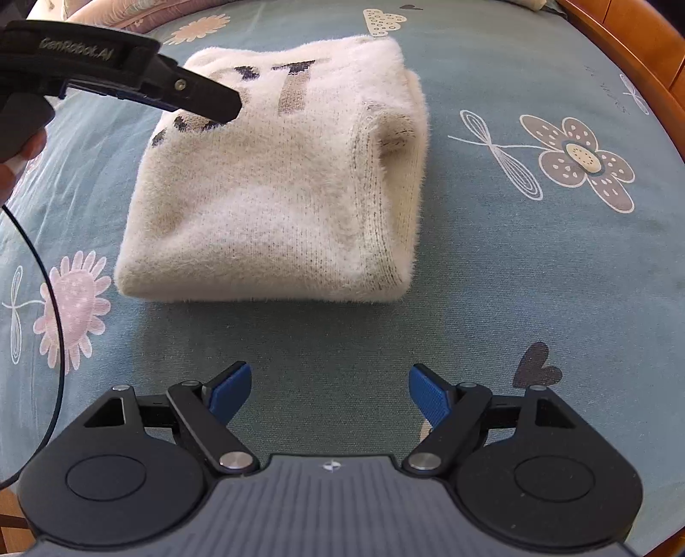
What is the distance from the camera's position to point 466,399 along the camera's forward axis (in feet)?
0.278

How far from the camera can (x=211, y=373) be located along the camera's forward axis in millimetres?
208

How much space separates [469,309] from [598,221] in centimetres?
17.6

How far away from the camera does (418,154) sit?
18.7 centimetres

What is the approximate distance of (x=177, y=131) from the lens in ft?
0.648

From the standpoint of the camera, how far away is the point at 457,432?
0.067m

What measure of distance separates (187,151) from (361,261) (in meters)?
0.148

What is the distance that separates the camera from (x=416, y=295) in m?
0.212

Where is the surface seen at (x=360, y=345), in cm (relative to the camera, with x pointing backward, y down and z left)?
(-20.4, 3.4, -1.9)

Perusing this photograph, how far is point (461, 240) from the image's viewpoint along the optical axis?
22.3cm

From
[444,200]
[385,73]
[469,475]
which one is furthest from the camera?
[444,200]

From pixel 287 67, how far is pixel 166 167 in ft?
0.456

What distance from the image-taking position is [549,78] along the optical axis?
0.963ft

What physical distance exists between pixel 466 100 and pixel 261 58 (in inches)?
8.68

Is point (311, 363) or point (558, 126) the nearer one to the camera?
point (311, 363)

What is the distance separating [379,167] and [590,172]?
266mm

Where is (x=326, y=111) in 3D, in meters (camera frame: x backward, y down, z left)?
(-0.184, -0.118, 0.003)

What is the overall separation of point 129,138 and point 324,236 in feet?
1.183

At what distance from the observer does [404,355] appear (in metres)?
0.199

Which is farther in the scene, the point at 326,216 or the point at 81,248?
the point at 81,248

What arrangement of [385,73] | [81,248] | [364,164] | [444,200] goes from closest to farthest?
[364,164] < [385,73] < [444,200] < [81,248]

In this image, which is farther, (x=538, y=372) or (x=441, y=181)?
(x=441, y=181)

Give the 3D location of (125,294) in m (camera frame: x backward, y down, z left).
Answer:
(-0.197, 0.001, 0.149)
